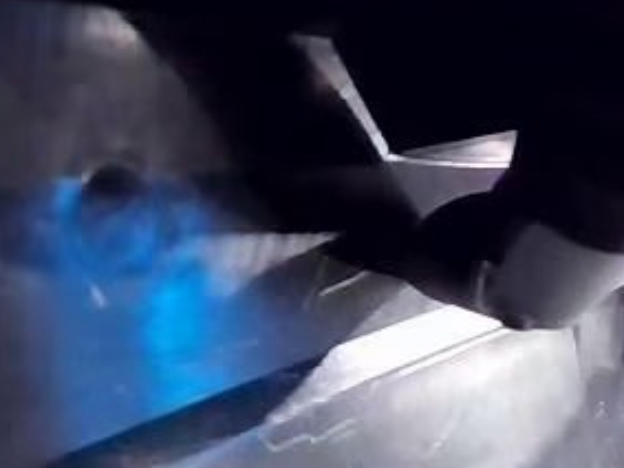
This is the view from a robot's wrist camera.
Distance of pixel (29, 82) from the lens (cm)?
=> 7.7 centimeters
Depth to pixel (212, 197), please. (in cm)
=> 9.2 centimeters
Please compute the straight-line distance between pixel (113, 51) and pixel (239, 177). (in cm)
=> 2.2 centimeters
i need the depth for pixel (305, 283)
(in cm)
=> 10.4 centimeters
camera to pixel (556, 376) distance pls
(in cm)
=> 15.2 centimeters
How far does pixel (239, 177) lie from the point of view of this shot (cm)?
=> 9.4 centimeters
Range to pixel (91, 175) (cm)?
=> 8.1 centimeters
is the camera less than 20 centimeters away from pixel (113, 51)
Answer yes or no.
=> yes
